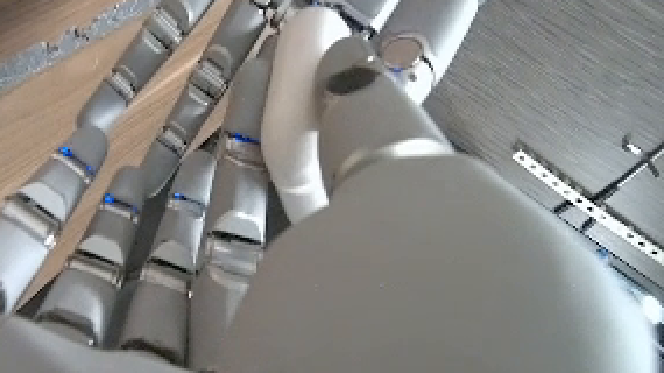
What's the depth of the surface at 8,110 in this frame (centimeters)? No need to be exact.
About 29 cm
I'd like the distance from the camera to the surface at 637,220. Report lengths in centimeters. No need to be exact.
About 197 cm
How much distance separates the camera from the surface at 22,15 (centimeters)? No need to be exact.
About 26 cm
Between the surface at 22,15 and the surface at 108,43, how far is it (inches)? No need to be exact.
About 4 in
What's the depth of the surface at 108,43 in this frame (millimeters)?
About 361 mm
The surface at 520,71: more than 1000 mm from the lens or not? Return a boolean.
True
